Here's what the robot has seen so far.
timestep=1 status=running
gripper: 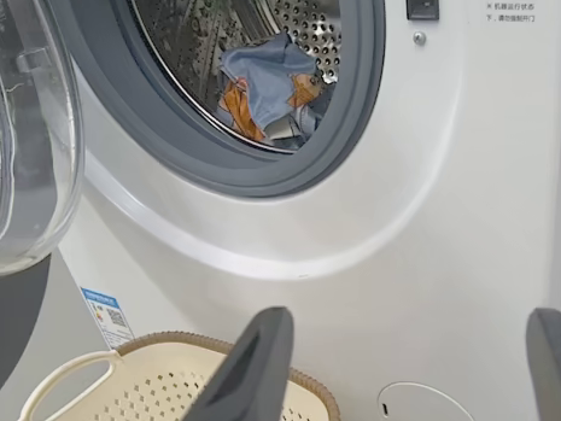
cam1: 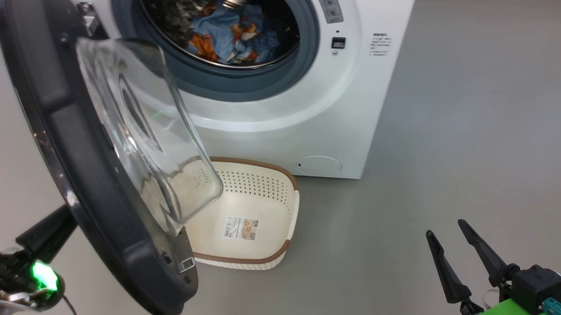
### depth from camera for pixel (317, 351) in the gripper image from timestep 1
568mm

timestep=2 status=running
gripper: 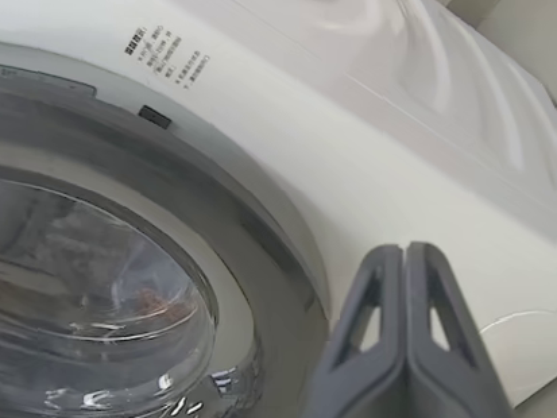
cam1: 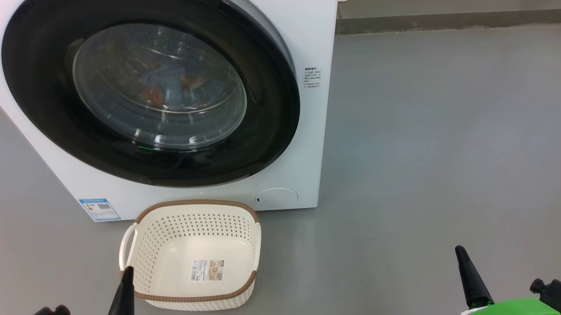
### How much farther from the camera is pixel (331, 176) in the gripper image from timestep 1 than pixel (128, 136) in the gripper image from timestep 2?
80mm

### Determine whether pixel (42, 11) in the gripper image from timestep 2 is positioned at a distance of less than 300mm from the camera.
no

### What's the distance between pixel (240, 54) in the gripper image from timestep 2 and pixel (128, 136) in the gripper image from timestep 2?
81mm

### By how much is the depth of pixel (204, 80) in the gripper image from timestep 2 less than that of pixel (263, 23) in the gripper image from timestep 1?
298mm

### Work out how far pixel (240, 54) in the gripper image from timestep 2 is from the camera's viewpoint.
404mm

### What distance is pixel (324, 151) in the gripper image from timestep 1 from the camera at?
463mm

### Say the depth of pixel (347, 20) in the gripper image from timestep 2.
492mm

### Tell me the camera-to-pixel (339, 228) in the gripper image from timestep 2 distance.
482mm

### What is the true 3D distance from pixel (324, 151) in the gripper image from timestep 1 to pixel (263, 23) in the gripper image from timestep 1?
311mm

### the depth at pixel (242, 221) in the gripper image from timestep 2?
434mm

